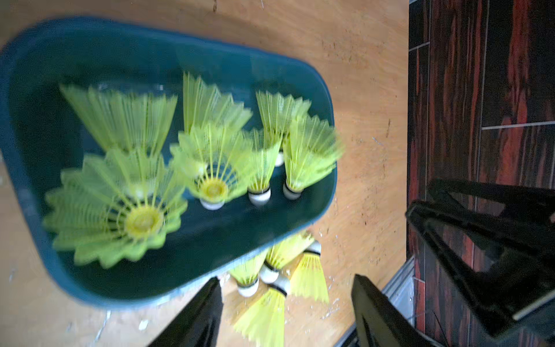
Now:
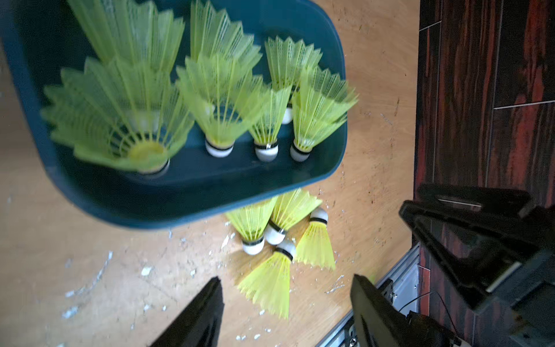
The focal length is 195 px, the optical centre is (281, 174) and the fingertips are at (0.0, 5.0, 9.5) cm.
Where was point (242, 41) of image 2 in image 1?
[232, 109]
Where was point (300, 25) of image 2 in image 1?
[289, 78]
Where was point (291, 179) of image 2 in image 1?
[286, 225]
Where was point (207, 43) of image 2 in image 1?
[199, 113]
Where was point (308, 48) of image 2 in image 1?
[297, 101]
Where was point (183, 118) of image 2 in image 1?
[176, 192]
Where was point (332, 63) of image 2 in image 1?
[321, 108]
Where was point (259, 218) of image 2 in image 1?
[254, 266]
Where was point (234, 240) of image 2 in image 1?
[230, 281]
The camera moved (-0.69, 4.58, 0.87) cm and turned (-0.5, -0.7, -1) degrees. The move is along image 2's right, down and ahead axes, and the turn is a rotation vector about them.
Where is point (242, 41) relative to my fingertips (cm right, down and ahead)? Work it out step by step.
Same point in image 1: (232, 109)
Lens distortion: small
Without the rotation = (232, 109) rotated by (0.5, 0.7, 1) degrees = (236, 106)
Parallax in y = 106 - 41 = 65 px
Pixels from centre = 106 - 174 = -68 px
Depth = (focal length * move down - pixels from centre * move ahead) / parallax = (195 * 4.58 - (-68) * 0.87) / 65 = (893.1 - (-59.16)) / 65 = 952.26 / 65 = 14.7 cm
Right of the camera ~ -3.0 cm
Down from the camera ~ -9.5 cm
From the fingertips = (right, down, depth) - fingertips = (-3.0, -9.5, 14.7) - (0.0, 5.0, 9.5) = (-3.0, -14.5, 5.2) cm
Would the fingertips close on that exact spot? no
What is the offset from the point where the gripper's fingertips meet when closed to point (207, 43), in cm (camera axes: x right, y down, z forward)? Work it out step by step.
Same point in image 1: (199, 113)
Lens distortion: small
Without the rotation = (199, 113) rotated by (0.5, 0.7, 1) degrees = (203, 110)
Parallax in y = 110 - 43 = 67 px
Pixels from centre = 110 - 174 = -64 px
Depth = (focal length * move down - pixels from centre * move ahead) / parallax = (195 * 4.58 - (-64) * 0.87) / 67 = (893.1 - (-55.68)) / 67 = 948.78 / 67 = 14.2 cm
Right of the camera ~ -5.5 cm
Down from the camera ~ -9.0 cm
From the fingertips = (right, down, depth) - fingertips = (-5.5, -9.0, 14.2) - (0.0, 5.0, 9.5) = (-5.5, -14.0, 4.7) cm
Would the fingertips close on that exact spot? no
